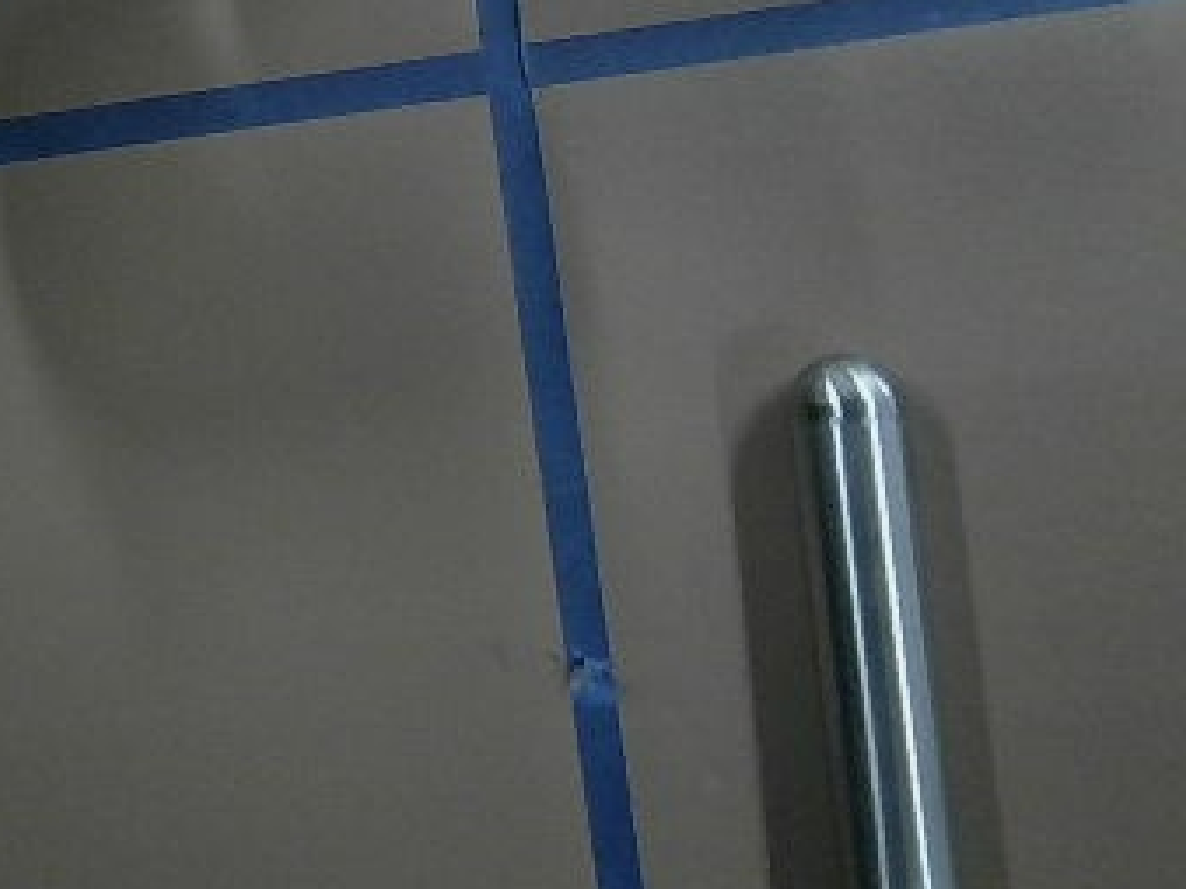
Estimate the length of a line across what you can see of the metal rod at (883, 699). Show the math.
Physical size ≈ 1.8 cm
Endpoints: (846, 704), (933, 693)
Size in pixels = √((933 − 846)² + (704 − 693)²) = 88 px
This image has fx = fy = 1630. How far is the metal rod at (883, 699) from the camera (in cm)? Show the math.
Depth = focal length × physical size ÷ size in pixels = 1630 × 1.8 ÷ 88 = 33.3 cm
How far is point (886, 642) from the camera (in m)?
0.335
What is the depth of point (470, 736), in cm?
35.7
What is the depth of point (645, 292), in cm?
35.4
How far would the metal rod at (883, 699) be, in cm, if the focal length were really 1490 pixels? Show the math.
Depth = focal length × physical size ÷ size in pixels = 1490 × 1.8 ÷ 88 = 30.5 cm
